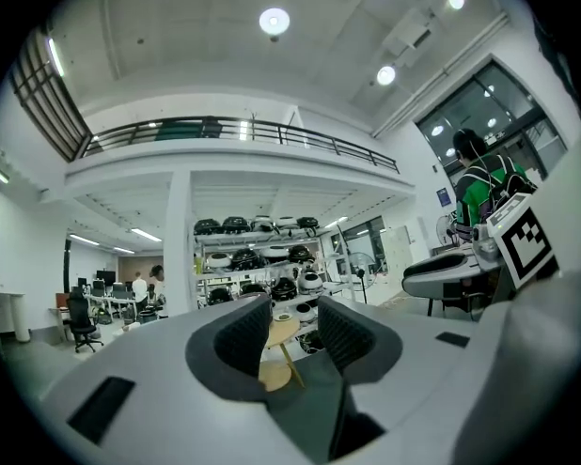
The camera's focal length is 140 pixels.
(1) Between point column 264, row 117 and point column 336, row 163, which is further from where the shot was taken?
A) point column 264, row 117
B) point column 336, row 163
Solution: A
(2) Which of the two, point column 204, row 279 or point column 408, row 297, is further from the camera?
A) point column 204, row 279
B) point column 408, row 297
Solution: B
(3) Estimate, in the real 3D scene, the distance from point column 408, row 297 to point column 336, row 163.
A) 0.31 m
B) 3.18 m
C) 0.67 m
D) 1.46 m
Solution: B
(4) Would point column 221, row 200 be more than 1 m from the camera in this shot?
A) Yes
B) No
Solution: A
